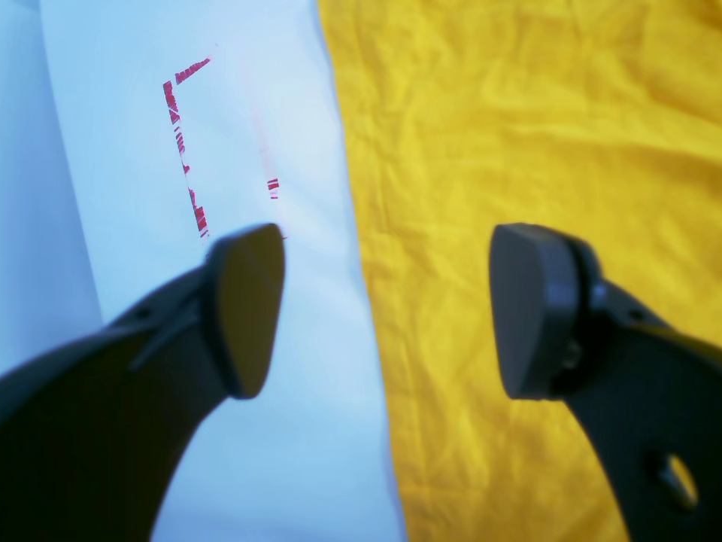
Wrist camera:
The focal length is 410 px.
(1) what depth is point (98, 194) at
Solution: About 0.41 m.
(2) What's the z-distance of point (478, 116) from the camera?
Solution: About 0.23 m.
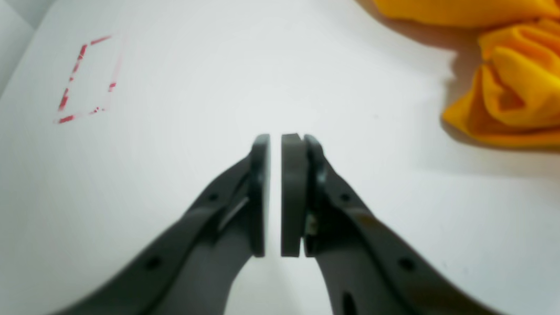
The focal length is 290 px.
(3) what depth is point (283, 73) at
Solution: About 0.27 m.
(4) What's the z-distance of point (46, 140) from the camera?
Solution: About 0.34 m.
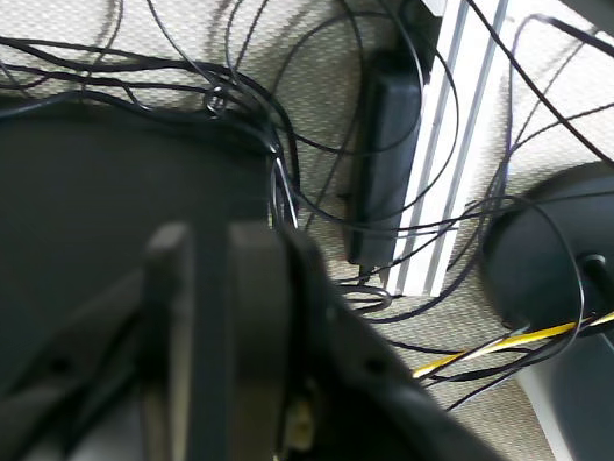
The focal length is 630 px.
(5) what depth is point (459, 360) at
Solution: About 0.81 m.
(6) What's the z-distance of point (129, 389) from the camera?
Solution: About 0.09 m.
